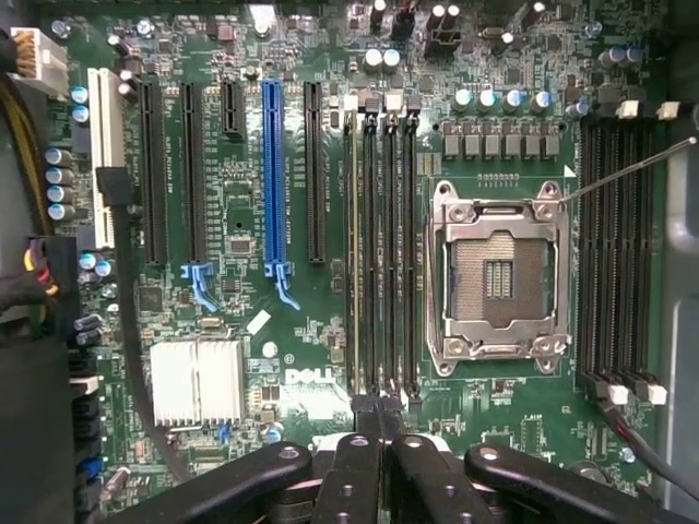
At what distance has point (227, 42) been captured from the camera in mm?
217

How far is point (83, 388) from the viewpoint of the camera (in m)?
0.217

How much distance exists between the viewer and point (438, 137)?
223 mm

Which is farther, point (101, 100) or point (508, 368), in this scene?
point (508, 368)

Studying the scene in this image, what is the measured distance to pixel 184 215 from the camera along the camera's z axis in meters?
0.222

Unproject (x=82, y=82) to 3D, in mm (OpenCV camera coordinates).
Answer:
(-135, -94, 216)

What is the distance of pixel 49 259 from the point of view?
0.200m

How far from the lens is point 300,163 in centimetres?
22.2

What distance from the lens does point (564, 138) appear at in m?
0.224

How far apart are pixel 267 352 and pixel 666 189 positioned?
0.758ft

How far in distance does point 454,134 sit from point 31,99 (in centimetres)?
21.0

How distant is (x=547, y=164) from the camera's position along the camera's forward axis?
22.5 cm

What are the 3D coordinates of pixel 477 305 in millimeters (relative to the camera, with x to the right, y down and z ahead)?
(68, 20, 226)

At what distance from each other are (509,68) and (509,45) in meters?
0.012

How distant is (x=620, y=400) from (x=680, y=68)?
0.172 metres

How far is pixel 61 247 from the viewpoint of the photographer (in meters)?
0.209

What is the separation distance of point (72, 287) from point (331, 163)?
145mm

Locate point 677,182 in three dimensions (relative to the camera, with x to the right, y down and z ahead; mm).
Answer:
(174, -45, 225)

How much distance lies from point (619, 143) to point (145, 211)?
0.247 metres
